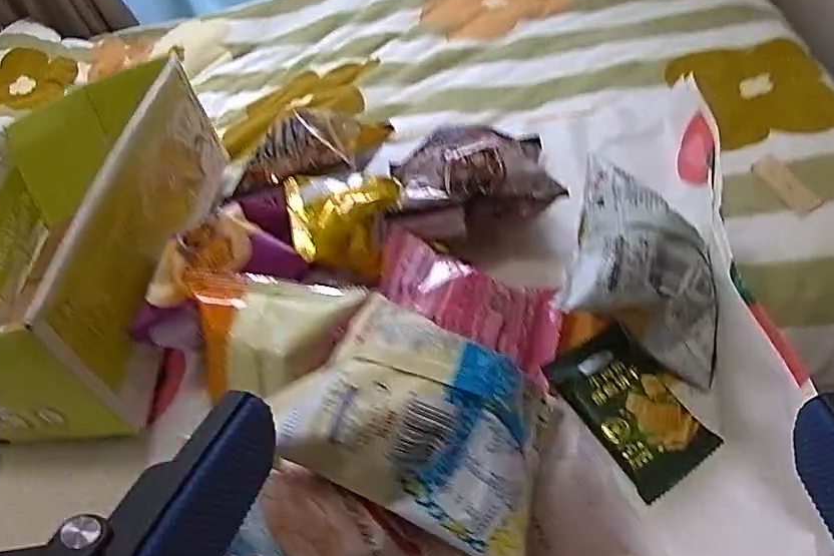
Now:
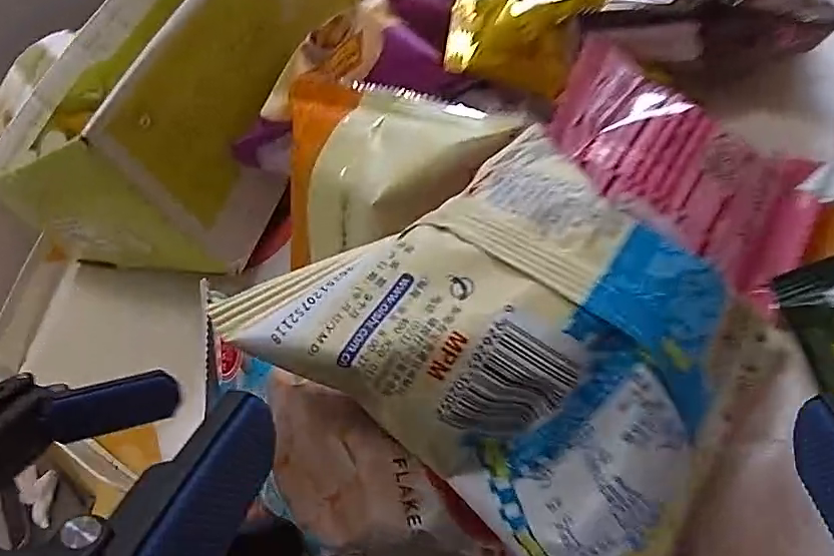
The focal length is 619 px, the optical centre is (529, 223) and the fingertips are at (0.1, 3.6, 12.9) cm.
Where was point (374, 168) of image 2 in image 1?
[276, 335]
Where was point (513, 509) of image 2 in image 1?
[435, 509]
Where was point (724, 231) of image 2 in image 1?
[505, 342]
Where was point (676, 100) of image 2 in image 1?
[458, 264]
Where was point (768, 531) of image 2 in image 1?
[581, 504]
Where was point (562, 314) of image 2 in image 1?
[441, 391]
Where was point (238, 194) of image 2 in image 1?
[132, 367]
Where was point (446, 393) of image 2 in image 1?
[389, 444]
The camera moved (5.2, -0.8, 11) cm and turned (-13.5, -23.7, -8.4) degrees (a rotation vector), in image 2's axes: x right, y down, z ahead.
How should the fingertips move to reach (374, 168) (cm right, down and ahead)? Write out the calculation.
In image 1: (276, 335)
Lens distortion: too large to triangulate
Depth by eye ≈ 20.9 cm
Right of the camera ≈ -5.4 cm
Down from the camera ≈ -1.9 cm
Offset = (right, down, depth) - fingertips = (-5.4, -1.9, 20.9) - (0.1, 3.6, 12.9) = (-5.5, -5.5, 8.0) cm
If I closed now, would that point be between the fingertips? no
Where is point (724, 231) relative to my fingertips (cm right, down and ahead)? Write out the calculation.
In image 1: (505, 342)
Lens distortion: too large to triangulate
Depth by eye ≈ 19.7 cm
Right of the camera ≈ 6.4 cm
Down from the camera ≈ 0.3 cm
Offset = (right, down, depth) - fingertips = (6.4, 0.3, 19.7) - (0.1, 3.6, 12.9) = (6.3, -3.3, 6.8) cm
If I closed now, would that point be between the fingertips? no
